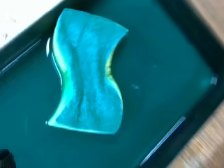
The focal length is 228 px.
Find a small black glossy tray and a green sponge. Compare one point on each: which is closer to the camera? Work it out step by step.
Small black glossy tray: at (184, 88), depth ≈ 27.5 cm
Green sponge: at (87, 74), depth ≈ 21.3 cm
Depths: 21.3 < 27.5
Answer: green sponge
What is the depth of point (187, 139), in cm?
23.2
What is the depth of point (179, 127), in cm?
26.7
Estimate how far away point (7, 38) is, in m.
0.227
